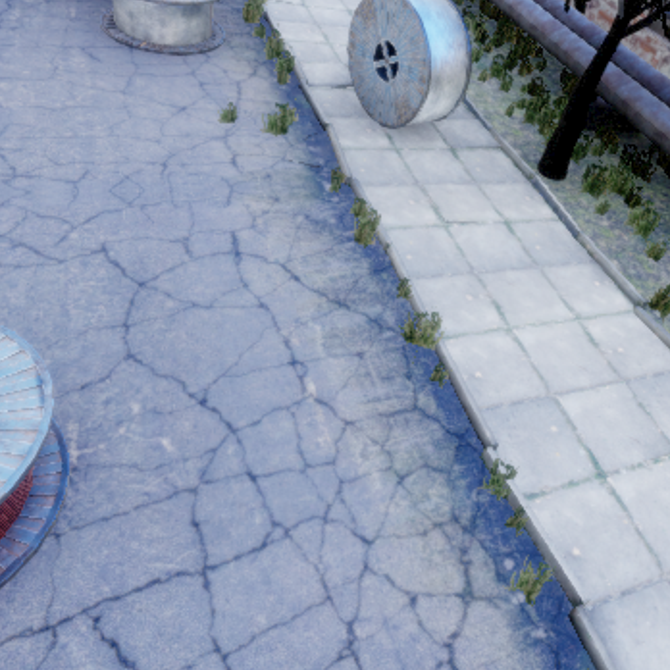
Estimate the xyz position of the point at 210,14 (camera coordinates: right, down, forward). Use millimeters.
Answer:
(-2162, -5749, 10940)

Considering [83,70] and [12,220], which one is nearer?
[12,220]

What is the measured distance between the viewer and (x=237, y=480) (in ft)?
17.8

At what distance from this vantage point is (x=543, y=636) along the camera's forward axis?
480 centimetres

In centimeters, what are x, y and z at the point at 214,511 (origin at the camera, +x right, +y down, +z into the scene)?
(-91, 136, 522)

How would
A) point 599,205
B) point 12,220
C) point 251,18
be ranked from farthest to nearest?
1. point 251,18
2. point 599,205
3. point 12,220

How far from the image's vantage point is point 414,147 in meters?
9.76

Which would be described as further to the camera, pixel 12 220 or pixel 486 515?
pixel 12 220

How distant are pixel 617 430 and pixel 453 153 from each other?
5492mm

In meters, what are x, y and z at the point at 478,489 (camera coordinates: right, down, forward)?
(1.33, 1.38, 5.60)

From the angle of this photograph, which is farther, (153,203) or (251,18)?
(251,18)

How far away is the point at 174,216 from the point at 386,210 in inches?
107

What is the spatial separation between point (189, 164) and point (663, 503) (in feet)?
23.0

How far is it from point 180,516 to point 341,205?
468cm

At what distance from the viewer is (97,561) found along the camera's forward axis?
4.88 metres

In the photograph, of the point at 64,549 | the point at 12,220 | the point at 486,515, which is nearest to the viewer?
the point at 64,549

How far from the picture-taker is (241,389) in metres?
6.05

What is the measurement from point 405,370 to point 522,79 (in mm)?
9146

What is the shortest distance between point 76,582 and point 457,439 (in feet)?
10.7

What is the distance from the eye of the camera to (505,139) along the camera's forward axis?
10464 millimetres

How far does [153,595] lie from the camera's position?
476 centimetres

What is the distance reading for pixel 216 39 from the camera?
36.9 feet

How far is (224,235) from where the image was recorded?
24.8 ft
